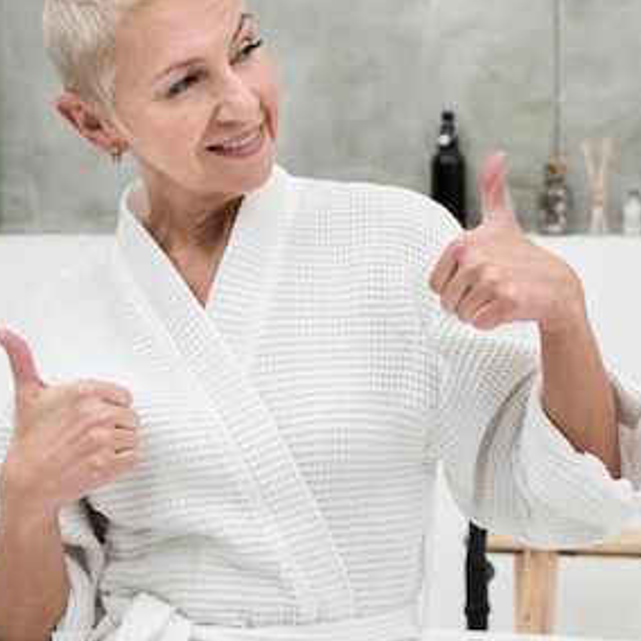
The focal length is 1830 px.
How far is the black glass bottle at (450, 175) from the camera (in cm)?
392.4
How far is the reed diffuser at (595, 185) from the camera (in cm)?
390.2
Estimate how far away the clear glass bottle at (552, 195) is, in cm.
388.3
